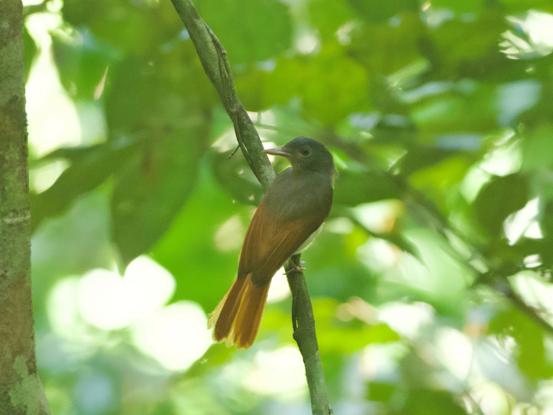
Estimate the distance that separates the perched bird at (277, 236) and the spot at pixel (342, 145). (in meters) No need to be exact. Best guess: 0.18 m.
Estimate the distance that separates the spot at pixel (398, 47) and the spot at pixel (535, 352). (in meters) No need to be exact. Best guess: 0.30 m.
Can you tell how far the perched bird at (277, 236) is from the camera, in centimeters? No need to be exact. About 64 cm.
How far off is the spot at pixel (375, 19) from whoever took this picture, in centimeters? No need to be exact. About 74 cm.
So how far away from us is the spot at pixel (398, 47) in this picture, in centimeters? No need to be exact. About 77 cm.
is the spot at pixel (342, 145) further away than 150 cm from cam no
